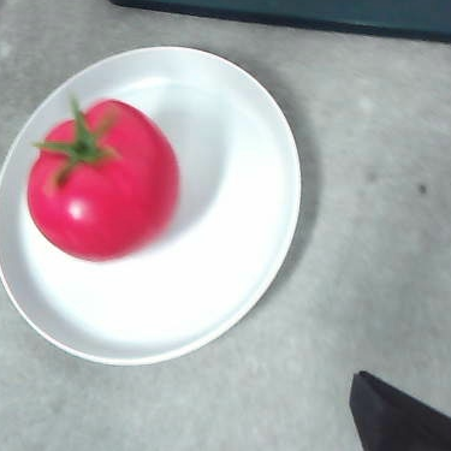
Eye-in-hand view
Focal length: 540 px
If the tomato seen at x=102, y=187 and the white plate seen at x=146, y=307 were both measured, the longer would be the white plate.
Along the image's vertical axis, the white plate seen at x=146, y=307 is displaced from the tomato seen at x=102, y=187 in this direction: down.
To be in the horizontal centre of the wrist-camera image, the white plate seen at x=146, y=307 would need to be nudged to the right.
the way the tomato seen at x=102, y=187 has to move sideways to be horizontally centred in the shot: right.
